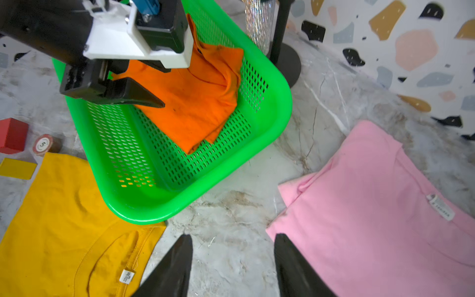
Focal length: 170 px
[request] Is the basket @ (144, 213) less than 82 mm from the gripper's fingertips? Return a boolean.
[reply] False
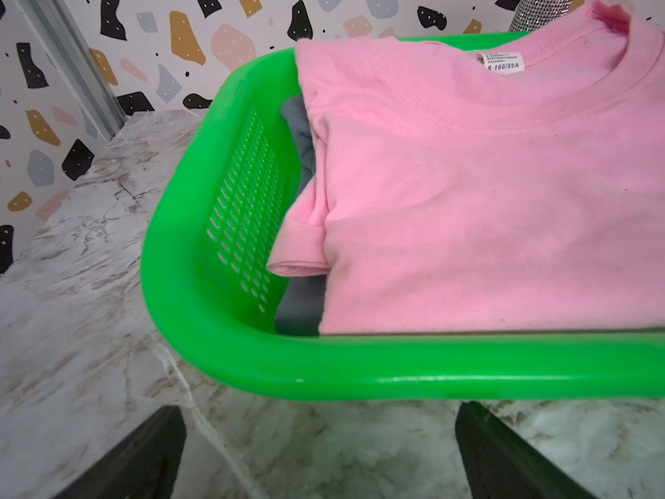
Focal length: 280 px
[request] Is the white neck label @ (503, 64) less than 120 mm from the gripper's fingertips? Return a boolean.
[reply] False
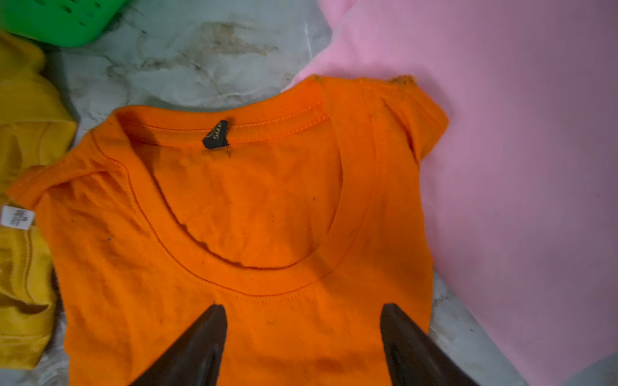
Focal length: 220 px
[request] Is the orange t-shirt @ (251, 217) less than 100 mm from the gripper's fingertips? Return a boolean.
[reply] True
